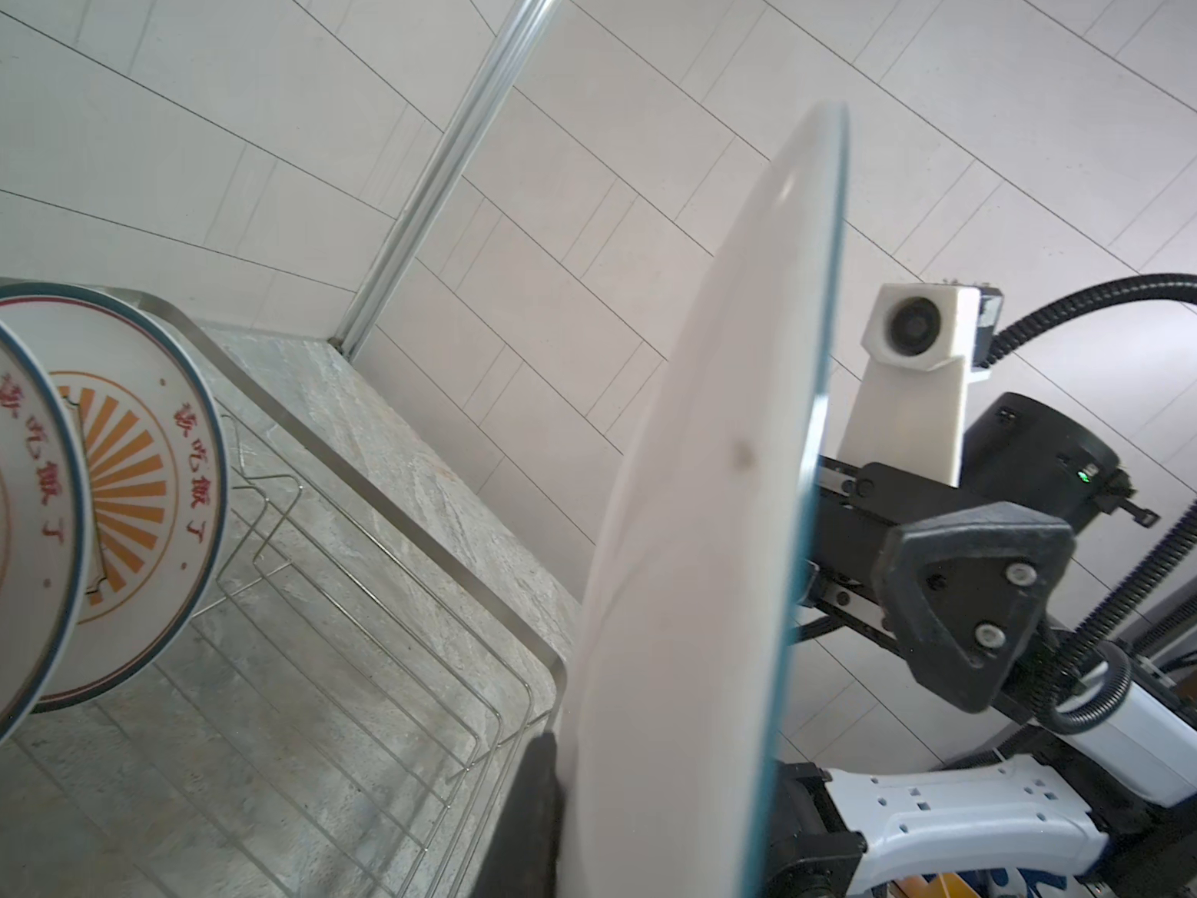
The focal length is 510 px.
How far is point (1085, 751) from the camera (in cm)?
32.8
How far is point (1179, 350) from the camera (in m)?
0.55
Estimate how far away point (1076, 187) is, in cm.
55.4
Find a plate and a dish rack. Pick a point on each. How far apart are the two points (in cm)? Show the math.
Plate: at (130, 384), depth ≈ 24.5 cm
Dish rack: at (300, 758), depth ≈ 31.8 cm
Offset in the image plane ≈ 21.0 cm
Depth offset = 31.8 - 24.5 = 7.3 cm
Total distance = √(offset in the image plane² + depth offset²) = √(21.0² + 7.3²) = 22.2 cm
